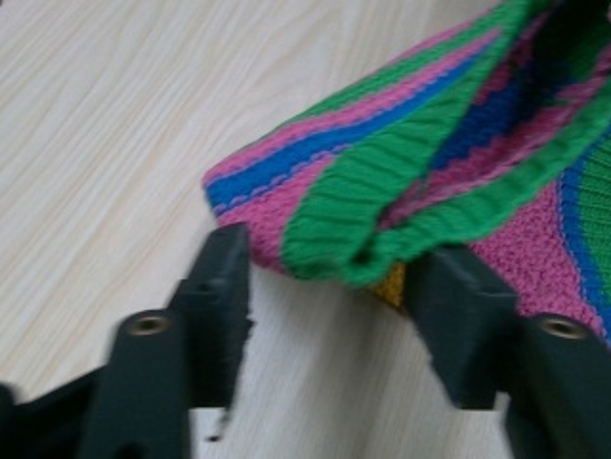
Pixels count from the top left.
Input: Calculate the distance from the point at (x=21, y=115) to the point at (x=317, y=159). Use mm.
Output: approximately 207 millimeters
Input: Calculate the distance from the point at (x=256, y=125) to the folded green cuff at (x=365, y=203). Use mm.
Output: approximately 116 millimeters
Input: Calculate the distance from the point at (x=251, y=46) to the point at (x=210, y=257). Use mm.
Output: approximately 173 millimeters
Input: Calculate the distance from the point at (x=583, y=312) to the point at (x=342, y=247). Use mm.
Output: approximately 70 millimeters
Input: What's the camera's distance to the point at (x=21, y=115)? Use mm.
Output: approximately 226 millimeters
Input: Relative to the camera, is the point at (x=251, y=46) farther off than the point at (x=342, y=247)?
Output: yes
